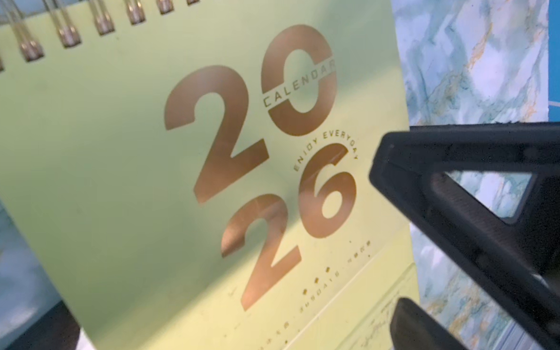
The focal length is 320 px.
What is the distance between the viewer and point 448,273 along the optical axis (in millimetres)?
249

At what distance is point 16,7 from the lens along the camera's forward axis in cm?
6.2

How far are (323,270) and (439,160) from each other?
8.0 centimetres

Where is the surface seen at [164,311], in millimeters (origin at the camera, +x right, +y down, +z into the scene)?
(-37, 40, 103)

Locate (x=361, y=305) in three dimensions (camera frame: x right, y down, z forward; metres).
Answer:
(0.039, 0.060, 0.180)

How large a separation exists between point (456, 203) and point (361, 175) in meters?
0.07

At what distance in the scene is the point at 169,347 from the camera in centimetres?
10.8

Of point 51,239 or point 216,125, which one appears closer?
point 51,239

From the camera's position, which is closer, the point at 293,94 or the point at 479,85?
the point at 293,94

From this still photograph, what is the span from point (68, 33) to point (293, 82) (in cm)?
7.5

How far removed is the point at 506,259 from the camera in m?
0.09

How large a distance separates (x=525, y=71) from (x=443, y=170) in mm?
242

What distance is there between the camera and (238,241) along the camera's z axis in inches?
4.58

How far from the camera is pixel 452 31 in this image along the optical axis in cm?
19.1

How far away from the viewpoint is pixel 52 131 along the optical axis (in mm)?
70

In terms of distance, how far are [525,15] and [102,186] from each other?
299mm

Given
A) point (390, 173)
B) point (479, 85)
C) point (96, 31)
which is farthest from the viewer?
point (479, 85)

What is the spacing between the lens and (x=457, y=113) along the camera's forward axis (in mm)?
212

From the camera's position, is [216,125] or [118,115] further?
[216,125]

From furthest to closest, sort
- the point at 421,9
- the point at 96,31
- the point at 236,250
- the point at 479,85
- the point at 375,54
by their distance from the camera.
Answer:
the point at 479,85 → the point at 421,9 → the point at 375,54 → the point at 236,250 → the point at 96,31

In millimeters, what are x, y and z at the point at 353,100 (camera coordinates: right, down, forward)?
(30, -31, 141)

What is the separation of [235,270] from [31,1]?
99mm

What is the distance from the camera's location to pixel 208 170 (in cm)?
10.1
